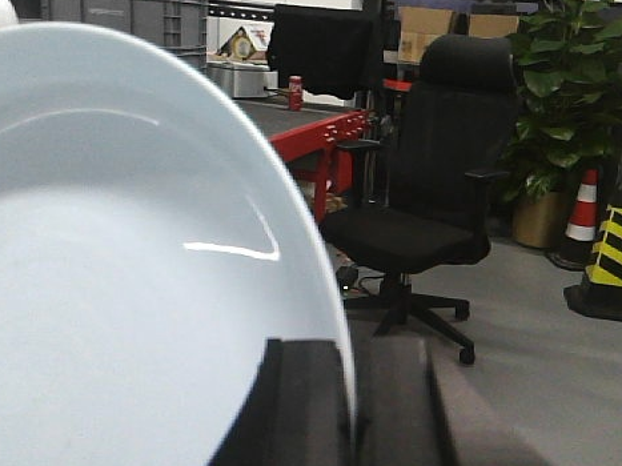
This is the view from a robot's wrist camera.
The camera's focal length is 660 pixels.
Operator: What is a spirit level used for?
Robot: It is used to check whether a surface is level or upright.
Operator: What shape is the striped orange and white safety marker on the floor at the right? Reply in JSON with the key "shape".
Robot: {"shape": "cone"}
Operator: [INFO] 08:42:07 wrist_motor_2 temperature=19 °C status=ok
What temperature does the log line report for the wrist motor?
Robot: 19 °C
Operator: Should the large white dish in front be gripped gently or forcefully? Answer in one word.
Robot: Gently
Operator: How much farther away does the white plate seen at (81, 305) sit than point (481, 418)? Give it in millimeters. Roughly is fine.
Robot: The depth offset of the white plate seen at (81, 305) relative to point (481, 418) is 78 millimeters.
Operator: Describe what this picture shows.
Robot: A workshop-like room with an office chair, a red-framed workbench, a leafy plant and safety markers, partly blocked by a pale round dish close to the camera.
